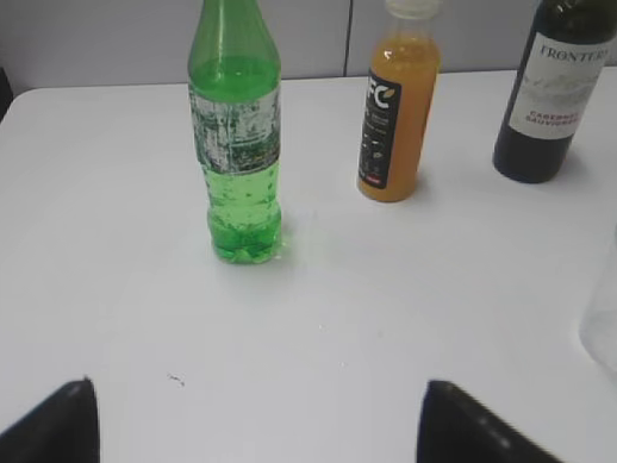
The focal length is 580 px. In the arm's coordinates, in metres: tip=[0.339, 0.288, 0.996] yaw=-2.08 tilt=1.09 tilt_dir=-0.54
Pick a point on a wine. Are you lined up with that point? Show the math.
Wine: at (559, 89)
Spot straight below the gripper: below the picture
Offset right in the picture ≈ 0.236 m
Offset up in the picture ≈ 0.341 m
Picture right, in the arm's axes = (cos(yaw), sin(yaw)) = (cos(-2.08), sin(-2.08)) = (-0.487, -0.873)
Picture up, in the arm's axes = (-sin(yaw), cos(yaw)) = (0.873, -0.487)
Move = offset right * picture right + offset up * picture up = 0.236 * (-0.487, -0.873) + 0.341 * (0.873, -0.487) = (0.183, -0.372) m
New position = tip + move = (0.339, 0.288) + (0.183, -0.372) = (0.522, -0.084) m
Length of the move = sqrt(0.183^2 + (-0.372)^2) = 0.415 m
Lined up (within 0.02 m)? 0.415 >= 0.02, so no
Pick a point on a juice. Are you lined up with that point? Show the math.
Juice: at (397, 100)
Spot straight below the gripper: below the picture
Offset right in the picture ≈ 0.111 m
Offset up in the picture ≈ 0.322 m
Picture right, in the arm's axes = (cos(yaw), sin(yaw)) = (cos(-2.08), sin(-2.08)) = (-0.487, -0.873)
Picture up, in the arm's axes = (-sin(yaw), cos(yaw)) = (0.873, -0.487)
Move = offset right * picture right + offset up * picture up = 0.111 * (-0.487, -0.873) + 0.322 * (0.873, -0.487) = (0.227, -0.254) m
New position = tip + move = (0.339, 0.288) + (0.227, -0.254) = (0.566, 0.034) m
Length of the move = sqrt(0.227^2 + (-0.254)^2) = 0.341 m
Lined up (within 0.02 m)? 0.341 >= 0.02, so no
